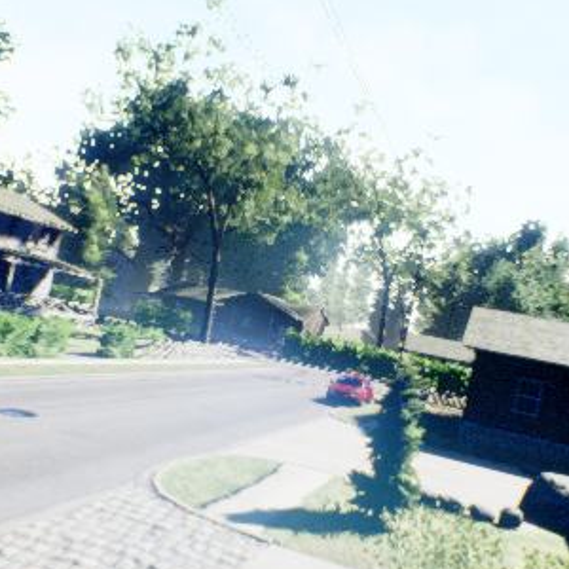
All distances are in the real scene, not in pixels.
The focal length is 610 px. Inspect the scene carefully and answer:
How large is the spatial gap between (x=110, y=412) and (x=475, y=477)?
1231cm

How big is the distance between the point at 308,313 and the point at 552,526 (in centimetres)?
6257

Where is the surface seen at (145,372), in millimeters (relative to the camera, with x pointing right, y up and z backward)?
(-6796, -4406, -29590)

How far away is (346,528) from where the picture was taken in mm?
12108

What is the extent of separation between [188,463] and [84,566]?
6281 mm

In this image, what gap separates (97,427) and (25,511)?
691cm

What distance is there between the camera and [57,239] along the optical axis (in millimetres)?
53307

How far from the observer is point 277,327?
254 ft

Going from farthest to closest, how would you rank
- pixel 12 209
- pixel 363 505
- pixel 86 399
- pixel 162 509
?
pixel 12 209
pixel 86 399
pixel 363 505
pixel 162 509

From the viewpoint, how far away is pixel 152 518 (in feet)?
34.4

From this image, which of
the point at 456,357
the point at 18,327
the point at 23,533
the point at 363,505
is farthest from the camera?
the point at 456,357

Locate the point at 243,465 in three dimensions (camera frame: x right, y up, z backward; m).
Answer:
(-1.04, -4.67, -15.27)

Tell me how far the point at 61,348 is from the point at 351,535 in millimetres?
21367

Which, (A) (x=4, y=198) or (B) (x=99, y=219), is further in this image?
(B) (x=99, y=219)

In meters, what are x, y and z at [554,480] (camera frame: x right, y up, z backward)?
(7.40, -5.41, -16.13)

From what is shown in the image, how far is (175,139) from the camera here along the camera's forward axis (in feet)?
145

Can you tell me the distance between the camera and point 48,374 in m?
23.4

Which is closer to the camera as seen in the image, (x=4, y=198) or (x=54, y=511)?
(x=54, y=511)

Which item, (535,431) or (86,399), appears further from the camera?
(535,431)

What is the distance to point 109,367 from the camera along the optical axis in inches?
1143

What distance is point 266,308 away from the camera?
73.0 meters

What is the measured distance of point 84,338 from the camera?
4197cm

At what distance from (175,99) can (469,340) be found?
25156 mm
